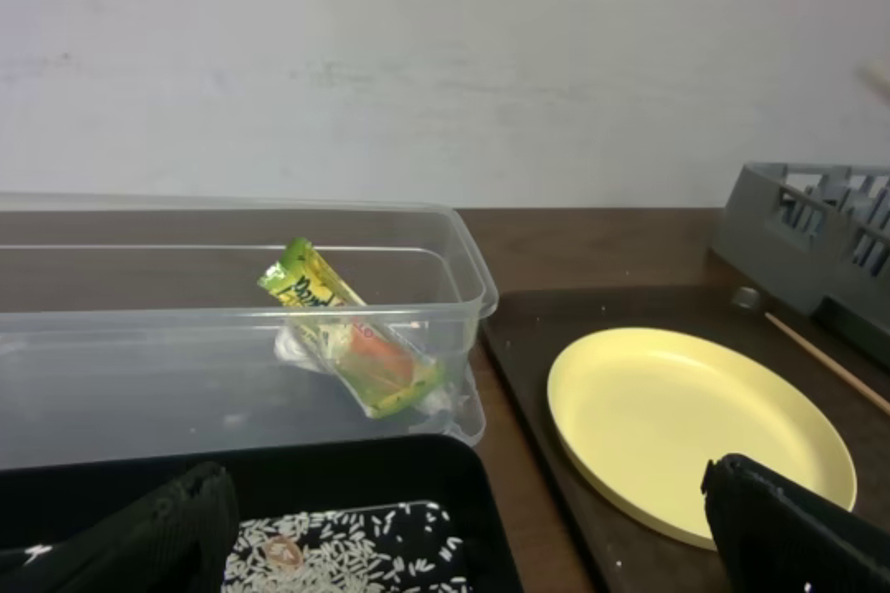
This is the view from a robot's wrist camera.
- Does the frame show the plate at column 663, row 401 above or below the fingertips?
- Above.
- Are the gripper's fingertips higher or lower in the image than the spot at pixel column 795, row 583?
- Higher.
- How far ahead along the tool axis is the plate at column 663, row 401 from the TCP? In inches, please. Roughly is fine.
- Approximately 9 in.
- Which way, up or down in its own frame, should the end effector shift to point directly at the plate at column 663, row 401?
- Down.
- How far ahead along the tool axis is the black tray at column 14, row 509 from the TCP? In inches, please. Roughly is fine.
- Approximately 4 in.
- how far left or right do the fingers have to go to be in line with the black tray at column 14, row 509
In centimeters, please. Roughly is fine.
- 20 cm to the left.
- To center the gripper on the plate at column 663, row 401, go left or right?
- Right.
